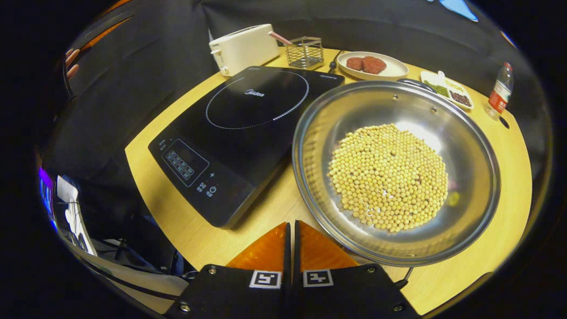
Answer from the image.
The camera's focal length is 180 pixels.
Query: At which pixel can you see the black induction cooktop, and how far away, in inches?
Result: (238, 127), 10 inches
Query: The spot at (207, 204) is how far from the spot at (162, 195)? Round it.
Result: ~6 inches
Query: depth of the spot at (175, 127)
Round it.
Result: ~11 inches
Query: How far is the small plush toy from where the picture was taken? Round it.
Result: not in frame
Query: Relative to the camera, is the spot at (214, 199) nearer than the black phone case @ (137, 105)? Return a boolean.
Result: not in the image
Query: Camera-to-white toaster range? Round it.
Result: ~16 inches
